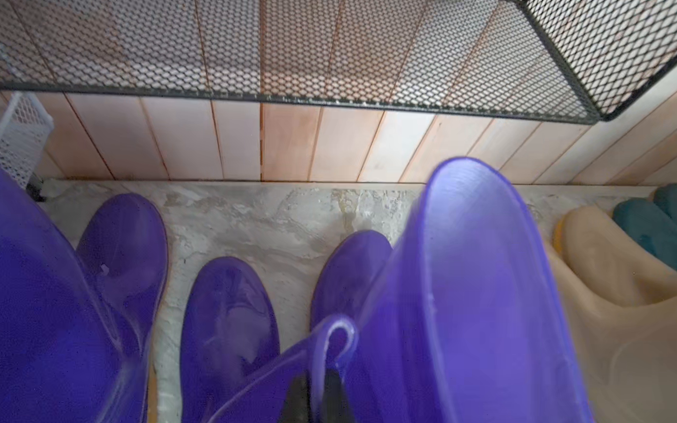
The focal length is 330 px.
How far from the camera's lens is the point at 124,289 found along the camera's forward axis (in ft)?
0.906

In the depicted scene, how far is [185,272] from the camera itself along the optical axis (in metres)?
0.350

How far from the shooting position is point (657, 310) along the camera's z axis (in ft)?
0.968

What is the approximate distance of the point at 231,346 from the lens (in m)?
0.290

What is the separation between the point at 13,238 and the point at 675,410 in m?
0.453

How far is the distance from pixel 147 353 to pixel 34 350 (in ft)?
0.437

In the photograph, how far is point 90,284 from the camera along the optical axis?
0.619 ft

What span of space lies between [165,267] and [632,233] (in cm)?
57.3

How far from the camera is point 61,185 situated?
14.29 inches

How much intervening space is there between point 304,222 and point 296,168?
7.1cm

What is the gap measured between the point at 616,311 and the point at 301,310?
30.2cm

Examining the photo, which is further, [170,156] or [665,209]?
[665,209]

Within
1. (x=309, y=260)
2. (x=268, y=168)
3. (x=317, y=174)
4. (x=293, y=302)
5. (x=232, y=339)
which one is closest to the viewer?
(x=232, y=339)

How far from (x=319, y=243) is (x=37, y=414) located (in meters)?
0.286

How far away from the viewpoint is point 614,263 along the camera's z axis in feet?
1.340

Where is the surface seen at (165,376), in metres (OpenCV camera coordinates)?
(-0.164, 0.145, 0.302)

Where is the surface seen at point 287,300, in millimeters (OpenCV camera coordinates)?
(-58, 91, 360)

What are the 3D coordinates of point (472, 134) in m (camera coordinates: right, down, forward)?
(0.168, -0.093, 0.427)

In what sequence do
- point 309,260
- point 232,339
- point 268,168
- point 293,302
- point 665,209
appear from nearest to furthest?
point 232,339
point 293,302
point 309,260
point 268,168
point 665,209

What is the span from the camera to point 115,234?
12.07 inches

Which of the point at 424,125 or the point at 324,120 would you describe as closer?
the point at 324,120

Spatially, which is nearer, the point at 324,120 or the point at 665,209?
the point at 324,120

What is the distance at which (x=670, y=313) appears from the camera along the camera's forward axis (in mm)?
282
